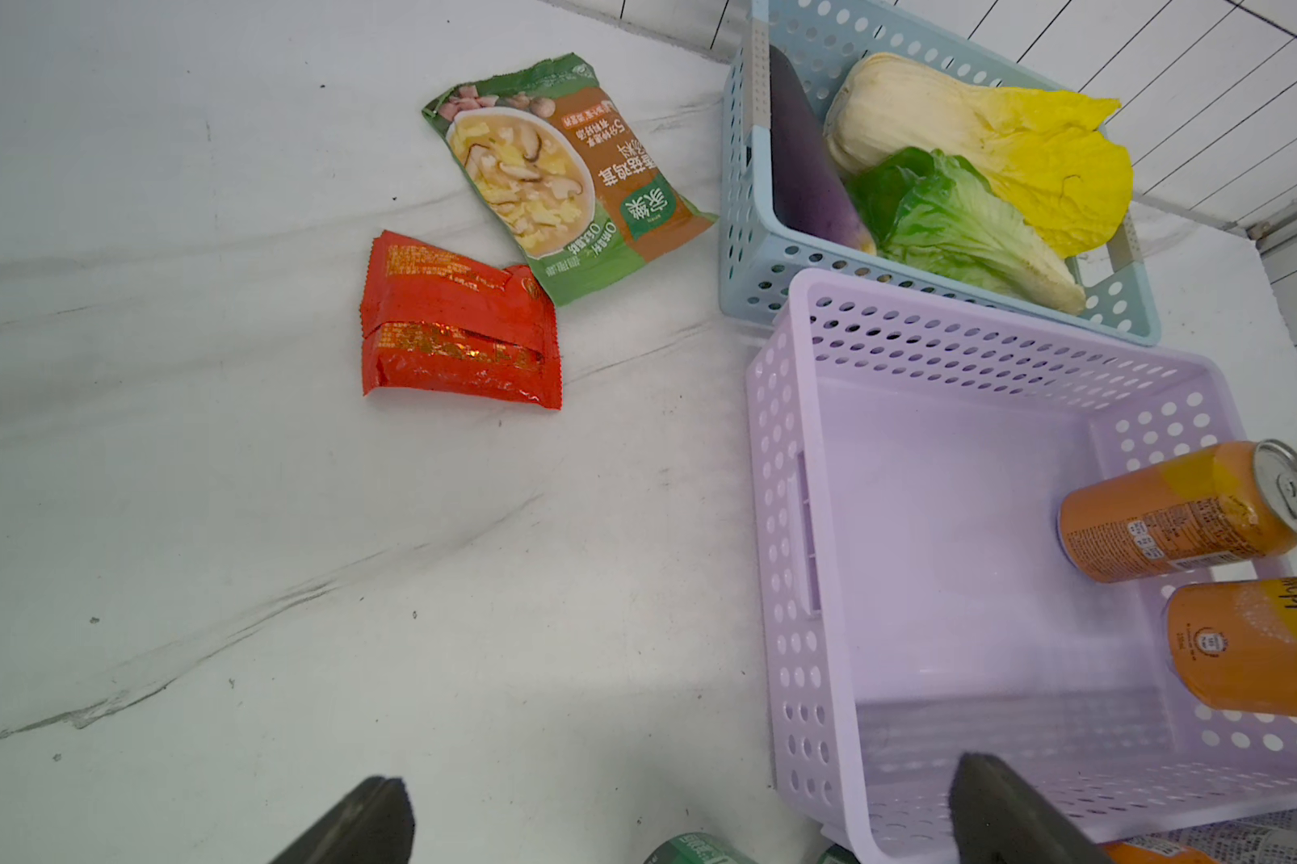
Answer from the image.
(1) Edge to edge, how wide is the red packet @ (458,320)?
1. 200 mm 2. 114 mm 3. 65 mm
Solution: 3. 65 mm
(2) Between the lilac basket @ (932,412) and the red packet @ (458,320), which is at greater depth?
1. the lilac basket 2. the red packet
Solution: 1. the lilac basket
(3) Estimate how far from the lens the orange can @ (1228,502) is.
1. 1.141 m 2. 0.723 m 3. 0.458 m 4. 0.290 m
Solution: 4. 0.290 m
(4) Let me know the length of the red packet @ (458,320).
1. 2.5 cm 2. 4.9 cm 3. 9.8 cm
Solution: 3. 9.8 cm
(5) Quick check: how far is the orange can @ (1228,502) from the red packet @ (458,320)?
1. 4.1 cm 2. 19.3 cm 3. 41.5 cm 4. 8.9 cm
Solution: 3. 41.5 cm
